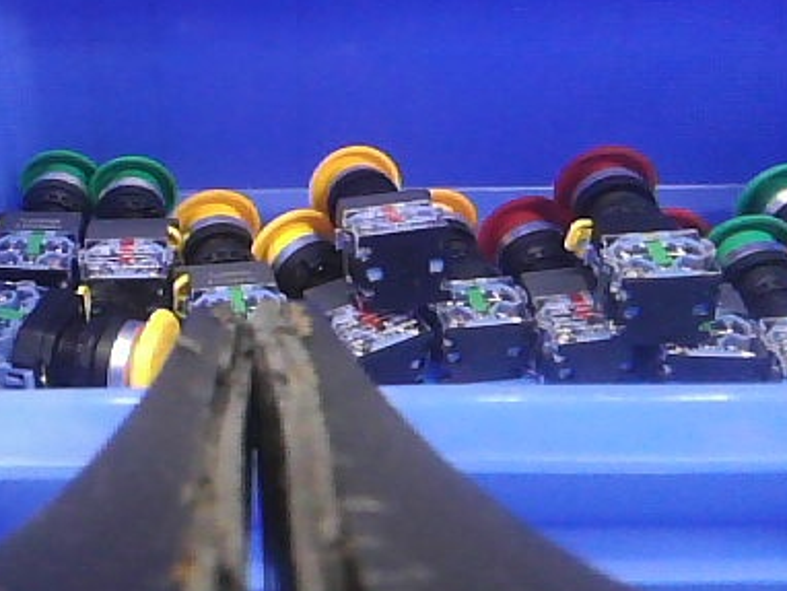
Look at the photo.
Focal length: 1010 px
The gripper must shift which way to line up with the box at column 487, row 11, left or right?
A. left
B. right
B.
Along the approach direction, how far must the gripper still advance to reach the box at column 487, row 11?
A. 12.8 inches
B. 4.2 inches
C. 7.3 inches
A.
